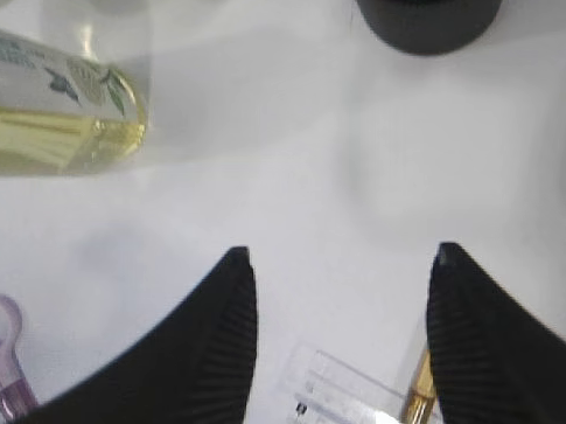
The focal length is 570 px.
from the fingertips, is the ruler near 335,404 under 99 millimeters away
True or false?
False

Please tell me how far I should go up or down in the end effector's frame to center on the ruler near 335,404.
183 millimeters down

